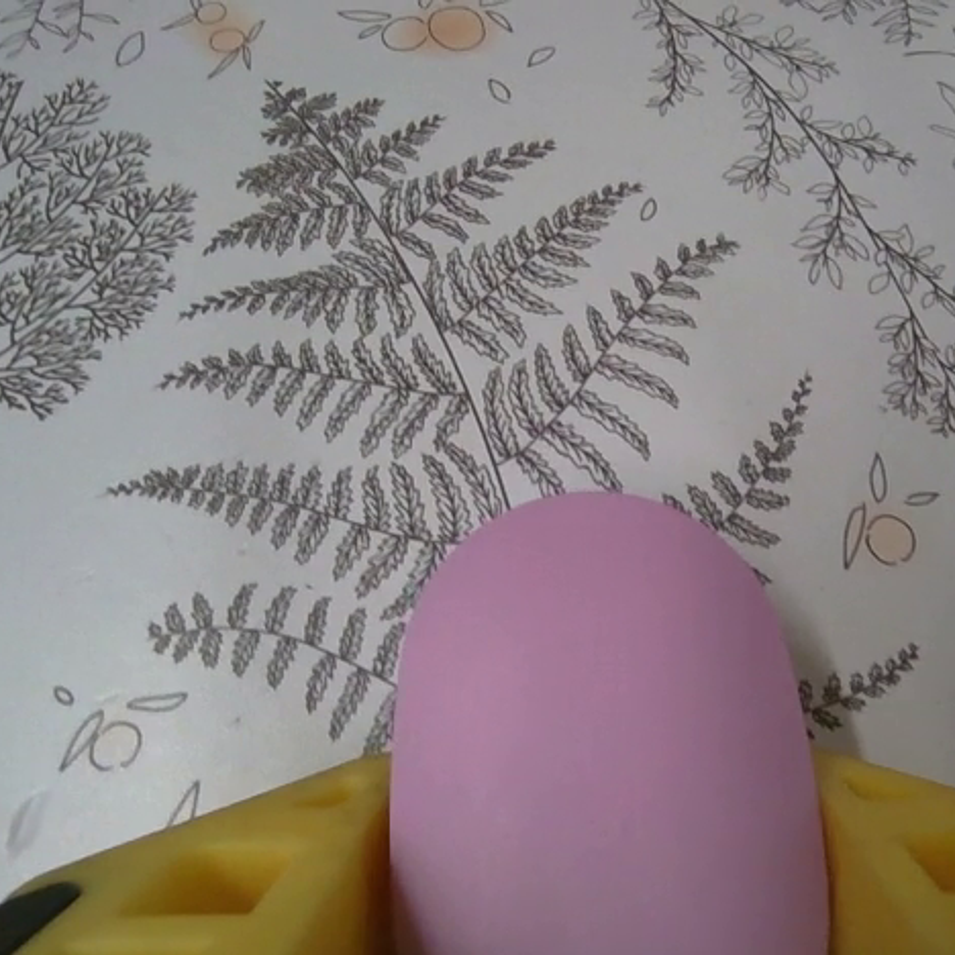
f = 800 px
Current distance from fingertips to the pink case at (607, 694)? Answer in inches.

1.0 inches

